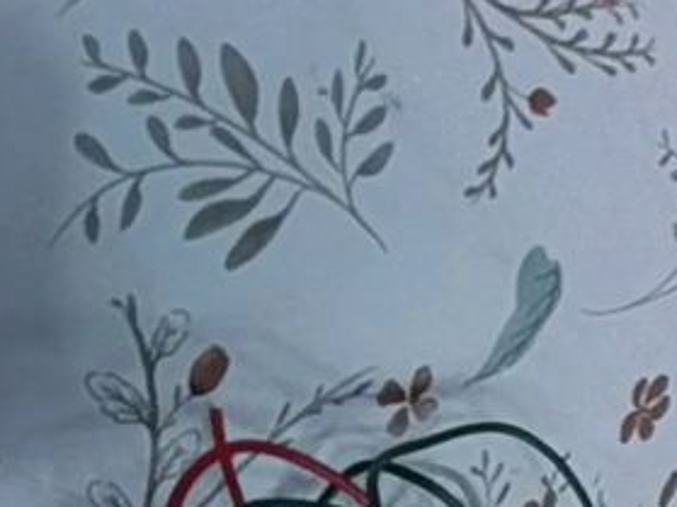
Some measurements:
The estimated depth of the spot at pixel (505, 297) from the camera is 14.9 cm.
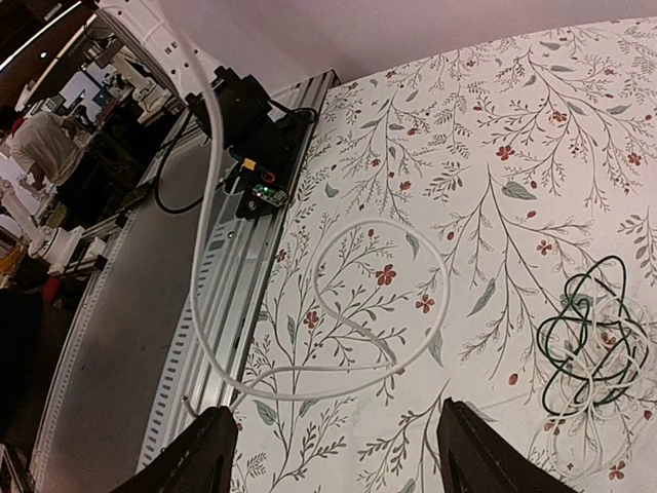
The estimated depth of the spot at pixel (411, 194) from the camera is 32.7 cm.
